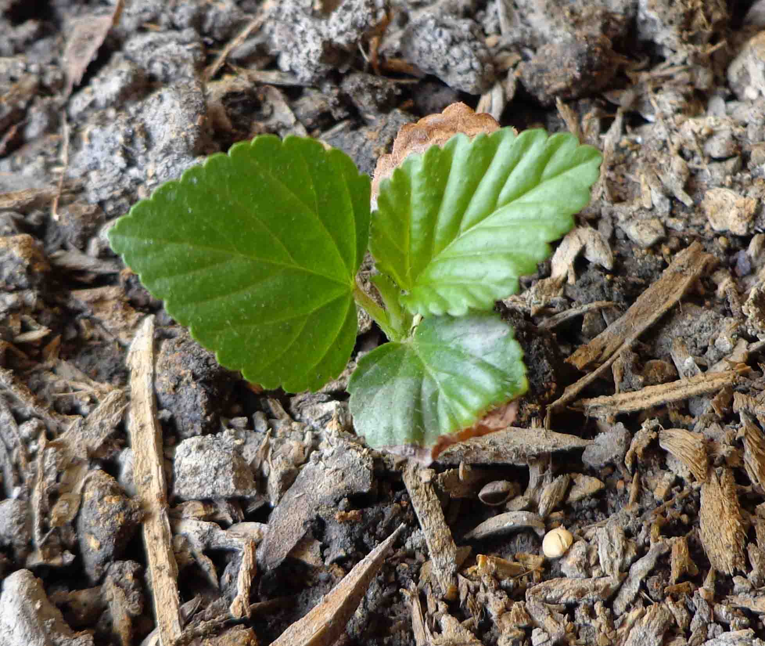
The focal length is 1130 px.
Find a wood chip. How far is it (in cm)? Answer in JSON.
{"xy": [636, 318], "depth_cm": 12.6}
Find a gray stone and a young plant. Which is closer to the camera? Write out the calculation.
Gray stone: pixel (449, 51), depth ≈ 14.5 cm
Young plant: pixel (315, 242), depth ≈ 10.8 cm
Comparison: 10.8 < 14.5
Closer to the camera: young plant
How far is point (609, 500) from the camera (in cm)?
11.7
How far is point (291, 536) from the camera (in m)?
0.12
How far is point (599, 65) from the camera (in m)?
0.14
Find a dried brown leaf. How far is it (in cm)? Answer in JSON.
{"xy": [430, 137], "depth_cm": 12.2}
